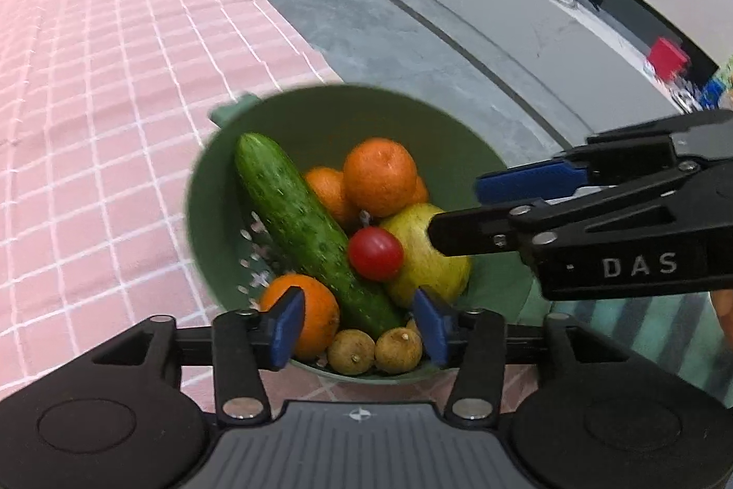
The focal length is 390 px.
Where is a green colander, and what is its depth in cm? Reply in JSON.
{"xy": [410, 114], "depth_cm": 26.8}
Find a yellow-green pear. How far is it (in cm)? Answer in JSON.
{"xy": [428, 266], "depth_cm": 21.3}
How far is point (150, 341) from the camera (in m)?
0.08
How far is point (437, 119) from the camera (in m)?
0.26
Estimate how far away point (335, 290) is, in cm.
21.0
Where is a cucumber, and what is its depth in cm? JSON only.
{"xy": [299, 219], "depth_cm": 21.5}
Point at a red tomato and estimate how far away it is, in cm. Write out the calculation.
Position in the image: (376, 252)
Endpoints: (348, 246), (403, 262)
Size in the image = √((403 − 348)² + (262 − 246)²) = 57 px
Actual size ≈ 3.1 cm
Depth = focal length × actual size / size in the image = 390 × 3.1 / 57 = 21.2 cm
